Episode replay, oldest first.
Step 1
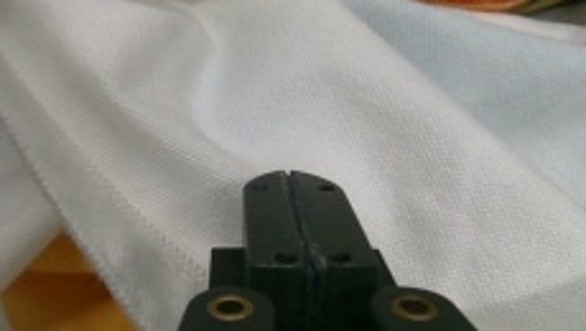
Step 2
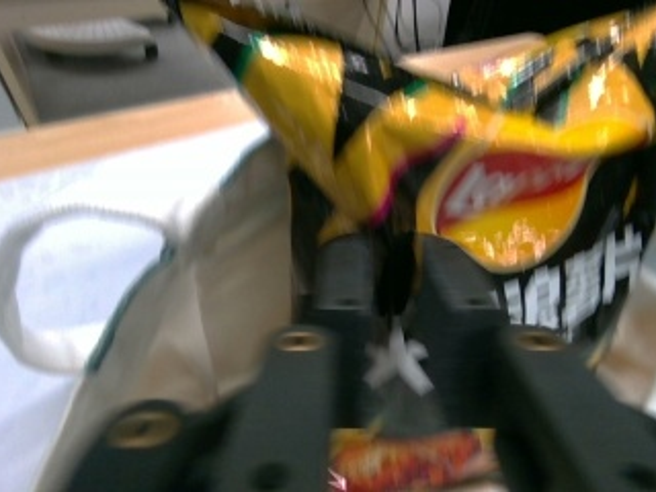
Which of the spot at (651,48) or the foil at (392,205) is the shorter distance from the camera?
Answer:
The foil at (392,205).
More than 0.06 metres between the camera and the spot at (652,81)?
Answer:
Yes.
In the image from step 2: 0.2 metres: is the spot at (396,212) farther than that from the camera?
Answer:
No.
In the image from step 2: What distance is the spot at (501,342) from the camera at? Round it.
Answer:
0.07 metres.
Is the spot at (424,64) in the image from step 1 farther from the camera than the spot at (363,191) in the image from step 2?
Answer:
Yes.
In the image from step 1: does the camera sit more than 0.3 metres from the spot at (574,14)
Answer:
No.
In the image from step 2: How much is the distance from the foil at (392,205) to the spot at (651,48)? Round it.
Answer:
0.10 metres.
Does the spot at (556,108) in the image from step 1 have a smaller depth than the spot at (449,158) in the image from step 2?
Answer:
No.
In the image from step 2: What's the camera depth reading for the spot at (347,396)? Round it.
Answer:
0.08 metres.
